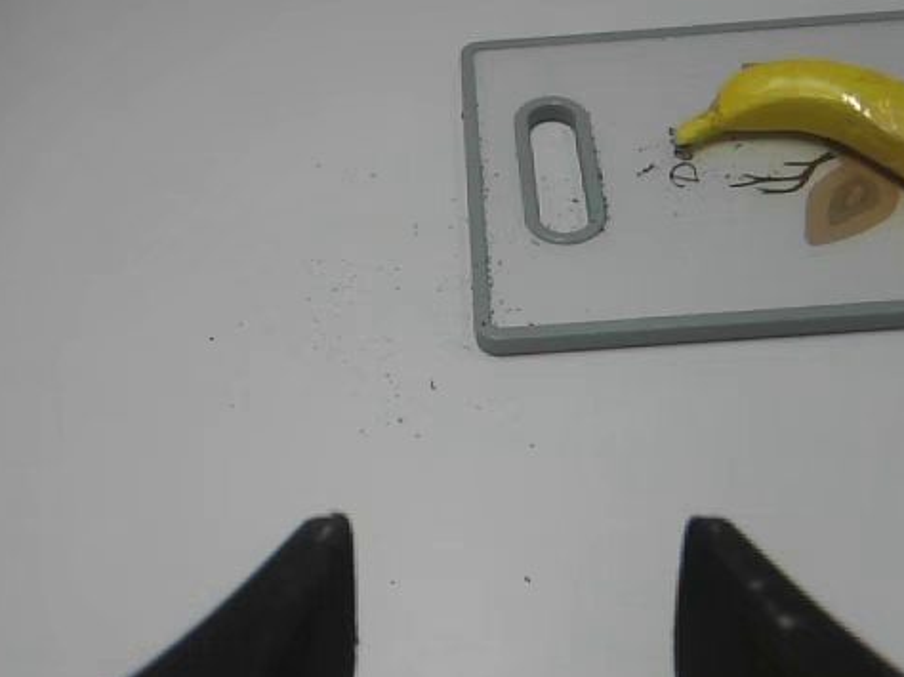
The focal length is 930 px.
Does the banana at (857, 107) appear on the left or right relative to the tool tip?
Right.
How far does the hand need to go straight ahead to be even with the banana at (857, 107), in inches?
14.4 in forward.
